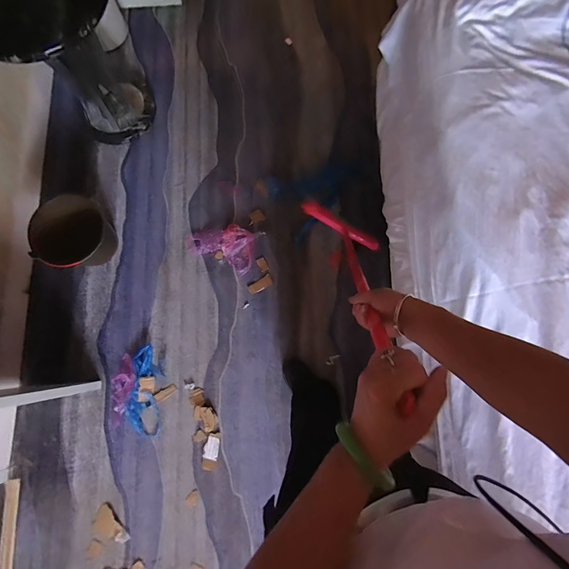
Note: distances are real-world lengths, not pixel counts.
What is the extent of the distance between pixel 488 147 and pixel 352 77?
82.2 centimetres

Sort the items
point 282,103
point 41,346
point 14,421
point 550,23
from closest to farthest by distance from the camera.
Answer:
point 550,23 → point 14,421 → point 41,346 → point 282,103

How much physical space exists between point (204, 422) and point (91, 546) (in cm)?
52.2

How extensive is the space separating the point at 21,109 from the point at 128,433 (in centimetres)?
129.2

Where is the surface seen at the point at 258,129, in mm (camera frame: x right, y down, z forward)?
(-108, -653, 1386)

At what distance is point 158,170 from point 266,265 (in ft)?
1.98

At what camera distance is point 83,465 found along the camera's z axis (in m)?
1.16

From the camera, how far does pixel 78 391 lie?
1195mm

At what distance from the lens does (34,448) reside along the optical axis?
1.17m

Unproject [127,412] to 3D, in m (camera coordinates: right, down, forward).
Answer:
(-0.562, 0.459, 1.176)

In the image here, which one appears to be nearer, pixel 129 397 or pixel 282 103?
pixel 129 397

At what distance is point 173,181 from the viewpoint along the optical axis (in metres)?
1.37

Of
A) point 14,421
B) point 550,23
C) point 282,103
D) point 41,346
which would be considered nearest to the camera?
point 550,23

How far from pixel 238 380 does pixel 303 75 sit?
4.283 feet

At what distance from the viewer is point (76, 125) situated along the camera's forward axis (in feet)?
4.49

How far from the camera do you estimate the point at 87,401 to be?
47.08 inches

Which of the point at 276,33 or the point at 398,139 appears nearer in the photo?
the point at 398,139

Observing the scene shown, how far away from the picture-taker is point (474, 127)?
786 millimetres

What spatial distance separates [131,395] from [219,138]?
1.08 m

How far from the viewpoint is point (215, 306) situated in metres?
1.27

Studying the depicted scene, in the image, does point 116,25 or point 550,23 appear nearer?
point 550,23

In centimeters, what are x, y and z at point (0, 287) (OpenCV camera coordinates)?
(-100.3, 1.1, 116.1)

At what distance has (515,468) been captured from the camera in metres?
0.67
